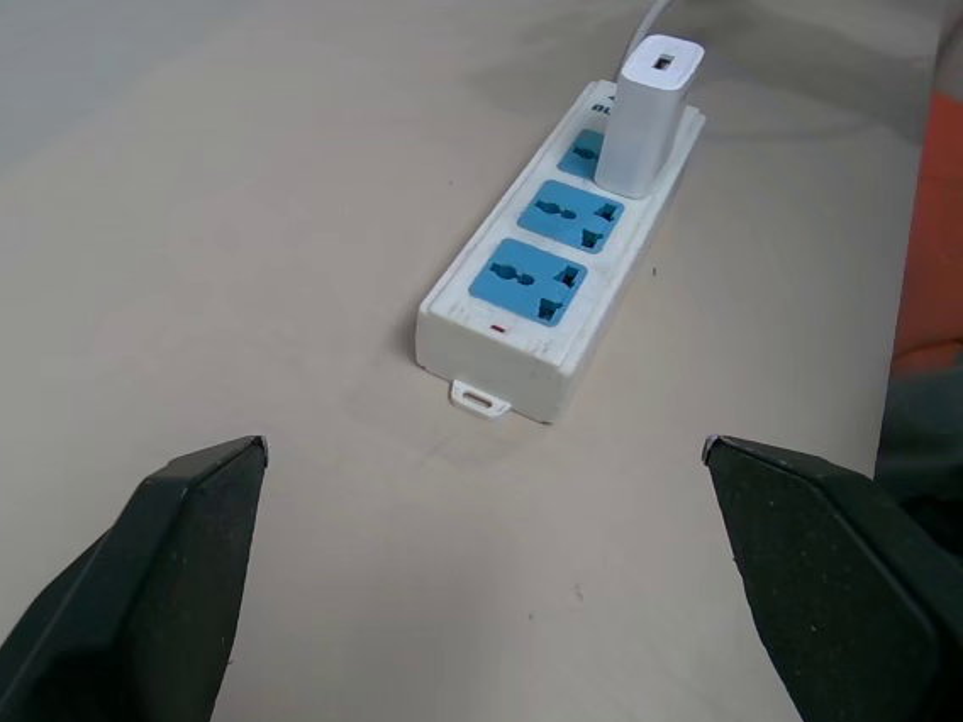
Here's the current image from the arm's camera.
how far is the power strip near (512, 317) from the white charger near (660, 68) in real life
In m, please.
Straight line: 0.105 metres.
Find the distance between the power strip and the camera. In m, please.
Close to 0.226 metres.
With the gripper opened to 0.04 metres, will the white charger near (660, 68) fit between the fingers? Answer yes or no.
yes
